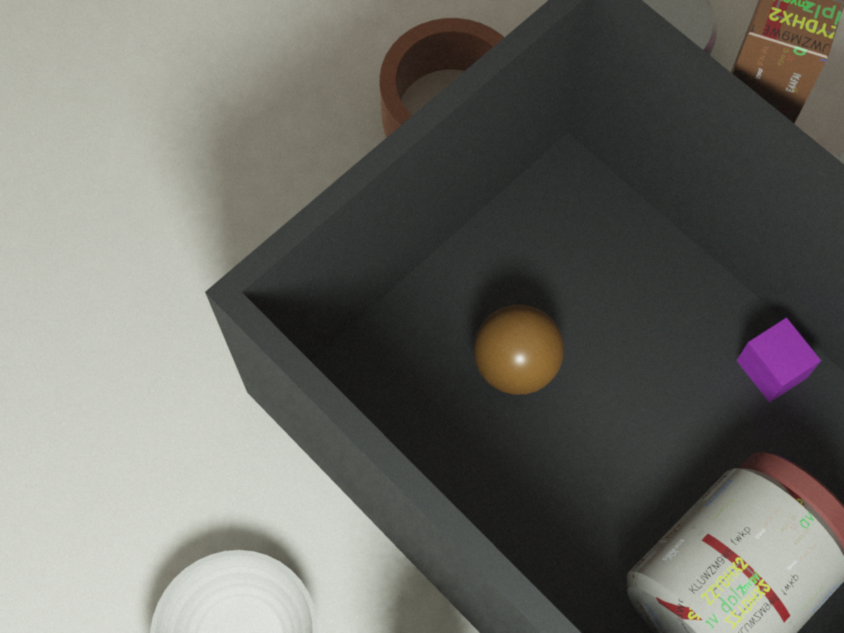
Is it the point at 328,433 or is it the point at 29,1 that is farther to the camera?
the point at 29,1

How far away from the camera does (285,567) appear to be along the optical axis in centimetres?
78.0

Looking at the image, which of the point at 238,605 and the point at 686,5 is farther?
the point at 686,5

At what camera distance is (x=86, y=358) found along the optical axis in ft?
2.836

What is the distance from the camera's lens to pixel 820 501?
73.5cm

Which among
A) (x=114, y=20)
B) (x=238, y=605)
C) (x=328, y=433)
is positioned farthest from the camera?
(x=114, y=20)

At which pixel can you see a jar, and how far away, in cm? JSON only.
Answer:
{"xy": [745, 555], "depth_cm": 72.1}

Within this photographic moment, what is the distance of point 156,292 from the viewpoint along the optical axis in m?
0.881

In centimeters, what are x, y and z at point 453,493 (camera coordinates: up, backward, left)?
(-11.1, -82.6, -2.0)

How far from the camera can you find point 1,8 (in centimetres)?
96.5

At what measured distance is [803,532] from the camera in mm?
726

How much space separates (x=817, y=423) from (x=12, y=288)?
1.757 feet

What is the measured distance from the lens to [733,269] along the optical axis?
2.862ft

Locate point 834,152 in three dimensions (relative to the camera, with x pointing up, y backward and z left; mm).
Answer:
(114, -916, -286)

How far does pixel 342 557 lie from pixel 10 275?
29.7 centimetres

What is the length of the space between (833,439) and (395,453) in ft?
1.065

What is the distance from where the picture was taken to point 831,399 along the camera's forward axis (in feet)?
2.779

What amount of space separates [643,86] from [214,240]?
0.998 feet
